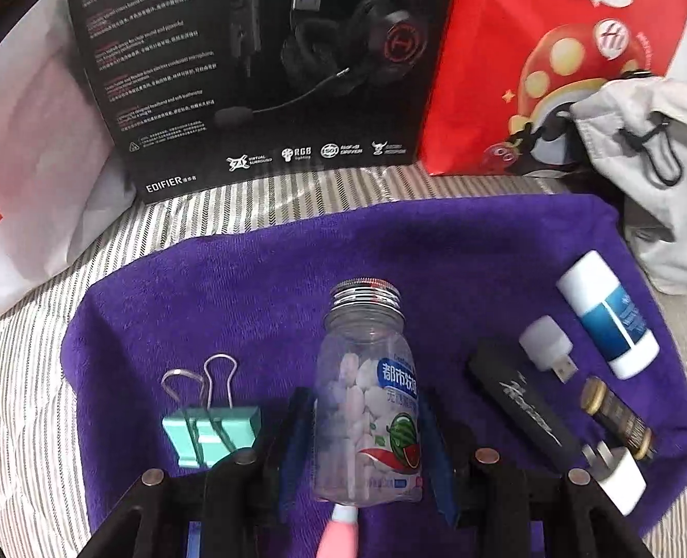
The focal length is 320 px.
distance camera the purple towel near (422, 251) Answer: The purple towel near (422, 251) sits about 165 mm away.
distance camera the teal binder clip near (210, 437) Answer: The teal binder clip near (210, 437) sits about 108 mm away.
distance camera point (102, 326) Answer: Point (102, 326) sits about 124 mm away.
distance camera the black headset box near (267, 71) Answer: The black headset box near (267, 71) sits about 149 mm away.
